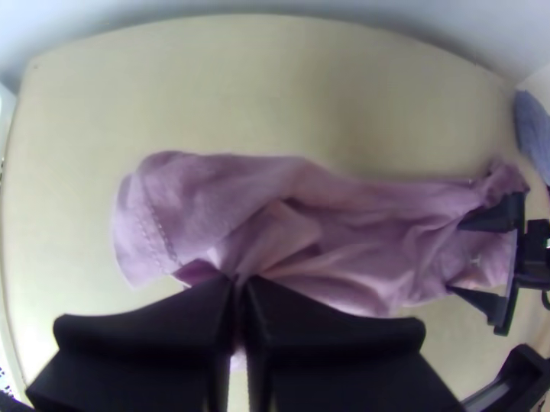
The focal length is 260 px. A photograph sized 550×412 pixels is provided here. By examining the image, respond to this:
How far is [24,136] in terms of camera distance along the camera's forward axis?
216 mm

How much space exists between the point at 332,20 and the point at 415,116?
7.01 inches

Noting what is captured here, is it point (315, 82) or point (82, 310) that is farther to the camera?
point (315, 82)

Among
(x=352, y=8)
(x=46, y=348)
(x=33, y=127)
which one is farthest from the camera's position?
(x=352, y=8)

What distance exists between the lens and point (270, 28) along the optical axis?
28.6 centimetres

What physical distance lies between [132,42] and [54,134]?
155 mm

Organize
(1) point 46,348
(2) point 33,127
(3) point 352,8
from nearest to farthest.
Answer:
1. (1) point 46,348
2. (2) point 33,127
3. (3) point 352,8

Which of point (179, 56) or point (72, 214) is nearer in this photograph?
point (72, 214)

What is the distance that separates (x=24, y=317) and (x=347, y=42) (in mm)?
556

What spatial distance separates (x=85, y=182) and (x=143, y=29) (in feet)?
0.719

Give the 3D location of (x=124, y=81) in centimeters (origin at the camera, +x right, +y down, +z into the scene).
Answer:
(-17.2, -15.0, 24.8)

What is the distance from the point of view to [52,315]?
198 millimetres

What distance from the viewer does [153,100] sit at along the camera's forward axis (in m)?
0.250

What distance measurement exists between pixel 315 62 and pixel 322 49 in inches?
1.06

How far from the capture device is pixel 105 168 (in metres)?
0.232

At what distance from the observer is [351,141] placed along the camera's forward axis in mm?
279

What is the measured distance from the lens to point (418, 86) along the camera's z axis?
1.028 feet

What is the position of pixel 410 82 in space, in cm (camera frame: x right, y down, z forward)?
(20.0, -17.5, 31.1)

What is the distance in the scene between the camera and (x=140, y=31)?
0.852 ft

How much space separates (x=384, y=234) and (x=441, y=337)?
0.190 meters

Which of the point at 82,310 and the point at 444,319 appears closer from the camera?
the point at 82,310

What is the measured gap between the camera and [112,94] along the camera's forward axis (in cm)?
24.3

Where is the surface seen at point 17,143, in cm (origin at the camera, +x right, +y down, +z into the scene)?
(-33.1, -8.7, 21.4)
